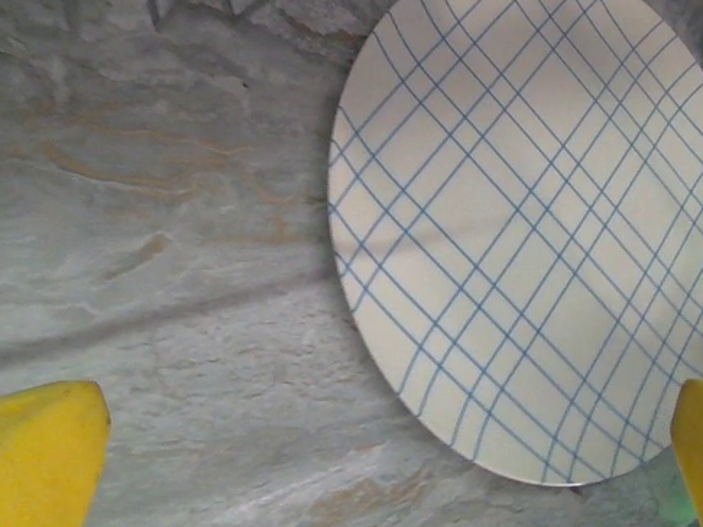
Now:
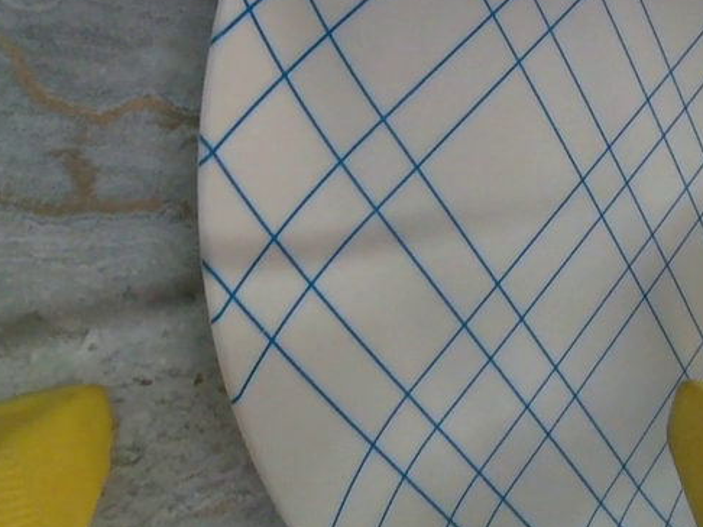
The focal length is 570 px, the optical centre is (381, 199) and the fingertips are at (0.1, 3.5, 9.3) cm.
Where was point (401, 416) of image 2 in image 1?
[433, 334]
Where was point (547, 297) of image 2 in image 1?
[508, 274]
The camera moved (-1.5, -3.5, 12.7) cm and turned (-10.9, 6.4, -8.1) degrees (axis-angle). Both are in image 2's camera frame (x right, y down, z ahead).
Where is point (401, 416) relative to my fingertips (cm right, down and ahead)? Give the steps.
In image 1: (433, 334)
Lens distortion: small
With the camera's turn undone = (433, 334) rotated by (10.9, -6.4, 8.1) degrees = (357, 225)
Shift in y = 225 - 416 = -191 px
Pixels from centre = 225 - 199 = 26 px
Depth = (focal length · move down - pixels from centre · move ahead) / shift = (570 · (-3.5) - 26 · 12.7) / (-191) = (-1995 - 330.2) / (-191) = -2325.2 / (-191) = 12.2 cm
Right of the camera = (x - centre x) · depth / focal length = (401 - 381) · 12.2 / 570 = 0.4 cm
Down from the camera = (y - centre y) · depth / focal length = (416 - 199) · 12.2 / 570 = 4.6 cm
Offset = (right, down, depth) - fingertips = (0.4, 4.6, 12.2) - (0.1, 3.5, 9.3) = (0.3, 1.1, 2.9) cm
Would the fingertips close on that exact spot? no
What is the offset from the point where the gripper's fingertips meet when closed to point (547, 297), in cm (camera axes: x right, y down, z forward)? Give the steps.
In image 1: (508, 274)
Lens distortion: small
With the camera's turn undone = (508, 274) rotated by (10.9, -6.4, 8.1) degrees = (438, 177)
Shift in y = 177 - 297 = -120 px
Pixels from centre = 177 - 199 = -22 px
Depth = (focal length · move down - pixels from centre · move ahead) / shift = (570 · (-3.5) - (-22) · 12.7) / (-120) = (-1995 - (-279.4)) / (-120) = -1715.6 / (-120) = 14.3 cm
Right of the camera = (x - centre x) · depth / focal length = (547 - 381) · 14.3 / 570 = 4.2 cm
Down from the camera = (y - centre y) · depth / focal length = (297 - 199) · 14.3 / 570 = 2.5 cm
Offset = (right, down, depth) - fingertips = (4.2, 2.5, 14.3) - (0.1, 3.5, 9.3) = (4.1, -1.0, 5.0) cm
Would the fingertips close on that exact spot? no
